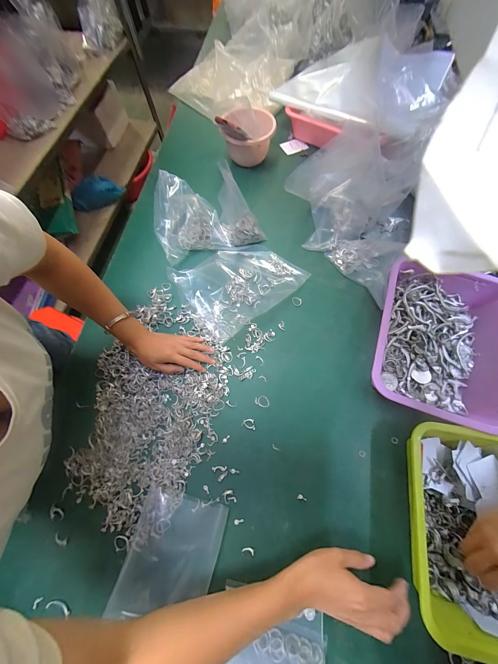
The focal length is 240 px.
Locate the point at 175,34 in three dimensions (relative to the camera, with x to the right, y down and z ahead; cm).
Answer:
(-49.0, -199.9, 160.3)

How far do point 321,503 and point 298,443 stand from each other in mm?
98

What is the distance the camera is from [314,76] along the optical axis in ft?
2.168

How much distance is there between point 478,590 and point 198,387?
520 millimetres

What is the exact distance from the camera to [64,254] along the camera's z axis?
357mm

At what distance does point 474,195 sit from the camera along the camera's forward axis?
1.843ft

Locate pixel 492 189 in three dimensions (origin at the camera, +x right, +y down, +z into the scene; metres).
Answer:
(0.561, -0.327, 0.550)

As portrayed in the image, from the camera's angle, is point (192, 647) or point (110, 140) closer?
point (192, 647)

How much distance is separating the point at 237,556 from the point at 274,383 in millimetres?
283

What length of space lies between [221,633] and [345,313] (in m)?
0.531

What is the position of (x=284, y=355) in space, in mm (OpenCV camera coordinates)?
(74, 50, 504)

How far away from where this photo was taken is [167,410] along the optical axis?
1.516 ft

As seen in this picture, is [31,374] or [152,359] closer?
[31,374]

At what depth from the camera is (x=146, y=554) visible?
37.8cm

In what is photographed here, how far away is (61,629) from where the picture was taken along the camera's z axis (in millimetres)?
232

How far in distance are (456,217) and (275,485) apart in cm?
75.1

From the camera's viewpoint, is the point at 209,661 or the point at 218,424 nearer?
the point at 209,661

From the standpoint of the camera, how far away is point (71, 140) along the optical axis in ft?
4.465

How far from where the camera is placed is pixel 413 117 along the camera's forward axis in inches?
22.98

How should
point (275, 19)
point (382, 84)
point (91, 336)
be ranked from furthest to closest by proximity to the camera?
point (275, 19), point (382, 84), point (91, 336)

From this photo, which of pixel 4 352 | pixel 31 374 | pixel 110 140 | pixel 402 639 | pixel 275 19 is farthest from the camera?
pixel 110 140

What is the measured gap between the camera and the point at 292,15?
70.1 cm

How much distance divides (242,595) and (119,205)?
60.22 inches
